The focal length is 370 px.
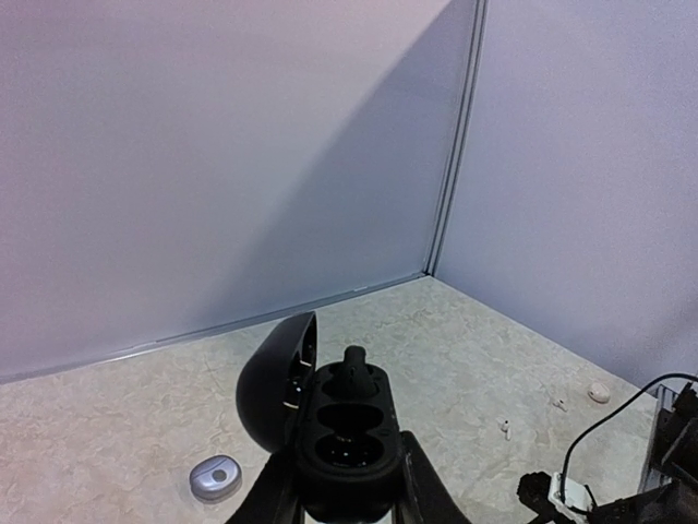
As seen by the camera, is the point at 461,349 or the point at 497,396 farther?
the point at 461,349

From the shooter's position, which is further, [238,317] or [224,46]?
[238,317]

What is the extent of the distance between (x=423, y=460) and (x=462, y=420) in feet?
1.702

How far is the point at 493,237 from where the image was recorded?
0.942 metres

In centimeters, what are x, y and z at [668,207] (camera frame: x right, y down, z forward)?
(69.2, -10.4, 58.6)

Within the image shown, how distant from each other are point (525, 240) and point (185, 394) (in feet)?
2.719

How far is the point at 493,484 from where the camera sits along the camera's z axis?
16.09 inches

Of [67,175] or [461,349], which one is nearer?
[67,175]

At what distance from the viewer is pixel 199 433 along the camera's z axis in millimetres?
430

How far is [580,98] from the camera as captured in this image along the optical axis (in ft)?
2.286

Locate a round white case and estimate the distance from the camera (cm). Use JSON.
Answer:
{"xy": [599, 391], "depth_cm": 58.9}

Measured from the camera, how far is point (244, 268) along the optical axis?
2.229ft

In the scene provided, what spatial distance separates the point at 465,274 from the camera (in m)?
1.025

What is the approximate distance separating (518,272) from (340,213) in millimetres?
490

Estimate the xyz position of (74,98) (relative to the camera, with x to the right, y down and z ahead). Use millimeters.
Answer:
(-366, -213, 378)

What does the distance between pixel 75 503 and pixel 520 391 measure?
2.315 feet

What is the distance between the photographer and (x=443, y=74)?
33.26 inches

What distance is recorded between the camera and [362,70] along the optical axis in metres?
0.682
